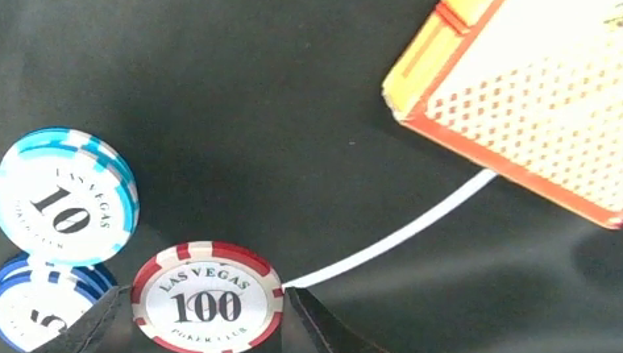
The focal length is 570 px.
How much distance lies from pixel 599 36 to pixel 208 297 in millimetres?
102

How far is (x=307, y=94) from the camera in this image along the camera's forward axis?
0.151 m

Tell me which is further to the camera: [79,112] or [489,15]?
[79,112]

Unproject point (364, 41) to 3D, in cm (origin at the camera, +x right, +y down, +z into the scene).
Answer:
(1.2, -3.2, 14.5)

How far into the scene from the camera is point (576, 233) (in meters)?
0.175

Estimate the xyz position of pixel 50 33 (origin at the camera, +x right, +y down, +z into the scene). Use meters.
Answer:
(-0.064, -0.036, 0.135)

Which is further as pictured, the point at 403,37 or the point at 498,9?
the point at 403,37

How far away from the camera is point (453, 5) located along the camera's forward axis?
0.442 feet

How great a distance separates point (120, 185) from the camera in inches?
5.82

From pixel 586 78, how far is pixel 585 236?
0.060 m

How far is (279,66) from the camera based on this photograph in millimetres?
146

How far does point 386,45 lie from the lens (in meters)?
0.146

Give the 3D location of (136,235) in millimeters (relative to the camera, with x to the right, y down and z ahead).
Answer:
(-54, 18, 169)

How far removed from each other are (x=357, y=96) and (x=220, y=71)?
36 mm

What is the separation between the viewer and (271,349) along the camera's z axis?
19.6cm

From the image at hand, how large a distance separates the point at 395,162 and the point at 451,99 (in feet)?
0.116

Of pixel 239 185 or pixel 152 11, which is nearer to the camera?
pixel 152 11

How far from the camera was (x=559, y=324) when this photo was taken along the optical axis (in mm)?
185

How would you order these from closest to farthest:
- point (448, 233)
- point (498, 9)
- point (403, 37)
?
point (498, 9), point (403, 37), point (448, 233)

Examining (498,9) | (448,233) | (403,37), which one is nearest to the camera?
(498,9)

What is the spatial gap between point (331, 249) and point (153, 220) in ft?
0.181

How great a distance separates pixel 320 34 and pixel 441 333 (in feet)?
0.356

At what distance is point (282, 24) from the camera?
14.1 cm
